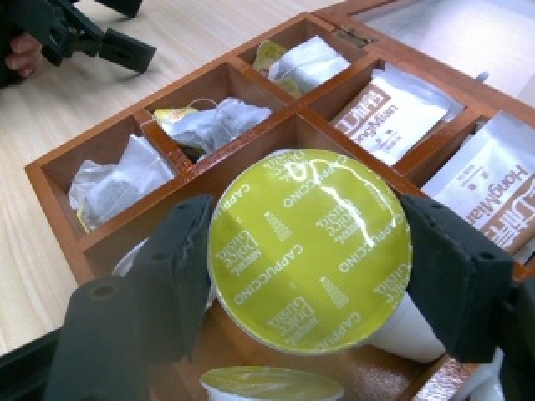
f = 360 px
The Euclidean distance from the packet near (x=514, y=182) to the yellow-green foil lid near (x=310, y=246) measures 12.5 cm.
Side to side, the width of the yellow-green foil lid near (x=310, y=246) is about 4.7 cm.
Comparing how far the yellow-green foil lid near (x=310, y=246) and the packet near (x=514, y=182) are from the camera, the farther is the packet.
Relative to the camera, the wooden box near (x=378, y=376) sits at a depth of 15.9 cm.
